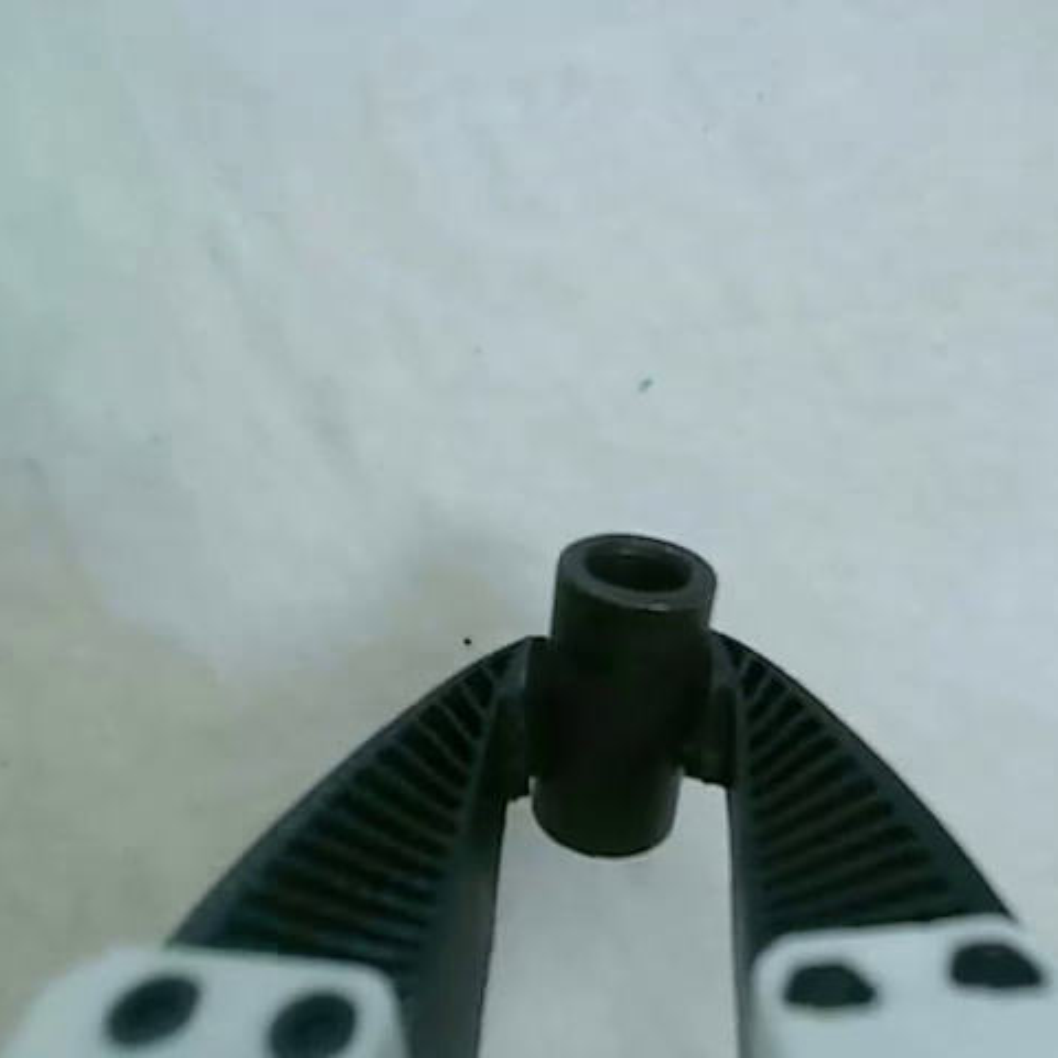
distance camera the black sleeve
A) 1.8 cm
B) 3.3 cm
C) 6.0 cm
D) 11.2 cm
D
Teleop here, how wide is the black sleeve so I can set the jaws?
2.4 cm
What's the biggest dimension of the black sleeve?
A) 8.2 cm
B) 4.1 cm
B
